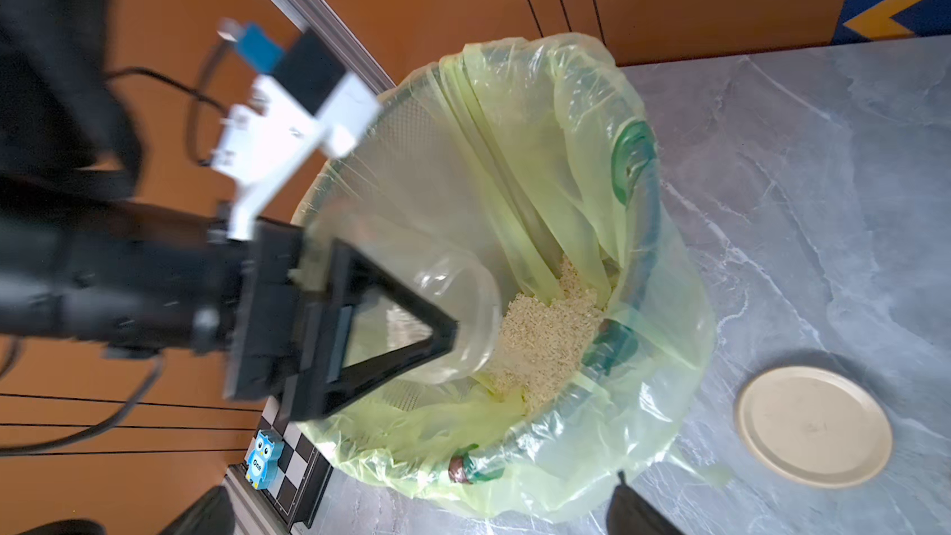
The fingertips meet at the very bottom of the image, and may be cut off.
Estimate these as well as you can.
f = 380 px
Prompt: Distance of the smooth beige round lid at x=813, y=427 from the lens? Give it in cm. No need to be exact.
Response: 28

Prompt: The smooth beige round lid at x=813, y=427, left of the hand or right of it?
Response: right

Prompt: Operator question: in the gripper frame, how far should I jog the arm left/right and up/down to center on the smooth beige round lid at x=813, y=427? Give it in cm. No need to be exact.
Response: right 29 and down 12

